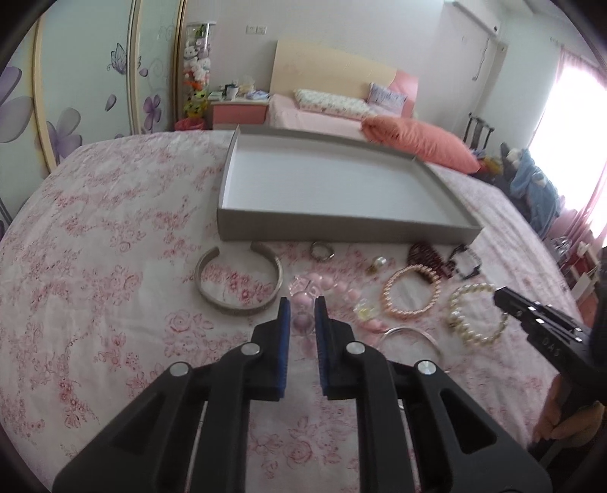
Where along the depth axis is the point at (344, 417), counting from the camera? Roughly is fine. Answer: 12 cm
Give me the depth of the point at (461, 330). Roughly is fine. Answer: 17 cm
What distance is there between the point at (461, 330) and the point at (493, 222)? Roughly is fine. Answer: 33 cm
